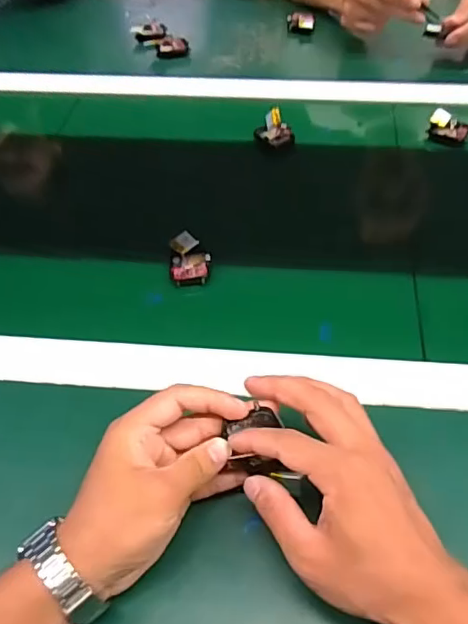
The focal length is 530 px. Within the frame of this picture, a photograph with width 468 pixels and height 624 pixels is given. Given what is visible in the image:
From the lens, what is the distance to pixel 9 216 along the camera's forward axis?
1162 millimetres

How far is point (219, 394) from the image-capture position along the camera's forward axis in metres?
0.320

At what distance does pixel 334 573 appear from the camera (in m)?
0.266

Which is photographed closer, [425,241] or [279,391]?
[279,391]

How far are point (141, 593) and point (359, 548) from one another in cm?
14.1

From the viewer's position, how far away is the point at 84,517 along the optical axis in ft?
0.962

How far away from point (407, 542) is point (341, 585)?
0.132 feet

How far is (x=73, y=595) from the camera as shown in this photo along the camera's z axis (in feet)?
0.924

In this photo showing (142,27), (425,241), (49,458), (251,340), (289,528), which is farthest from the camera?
(425,241)

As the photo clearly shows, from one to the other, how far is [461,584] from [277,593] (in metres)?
0.109

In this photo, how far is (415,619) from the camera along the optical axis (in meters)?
0.254

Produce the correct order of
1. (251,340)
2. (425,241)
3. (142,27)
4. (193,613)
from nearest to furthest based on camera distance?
(193,613) → (251,340) → (142,27) → (425,241)

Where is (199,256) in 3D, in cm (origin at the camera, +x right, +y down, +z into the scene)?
(-3.1, -5.1, 49.7)

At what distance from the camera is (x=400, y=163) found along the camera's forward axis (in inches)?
41.66

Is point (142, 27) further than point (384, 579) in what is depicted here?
Yes

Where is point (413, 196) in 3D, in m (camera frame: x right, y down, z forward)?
(0.370, -0.237, 1.076)

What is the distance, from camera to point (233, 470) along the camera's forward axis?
1.106ft

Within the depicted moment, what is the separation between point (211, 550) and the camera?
1.092 ft

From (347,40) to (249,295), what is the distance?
0.516 meters

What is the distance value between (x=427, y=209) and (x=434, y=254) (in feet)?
0.316

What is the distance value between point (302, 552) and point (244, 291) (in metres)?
0.271

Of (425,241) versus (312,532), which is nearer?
(312,532)

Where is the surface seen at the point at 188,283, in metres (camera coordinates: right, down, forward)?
(-0.039, -0.026, 0.480)
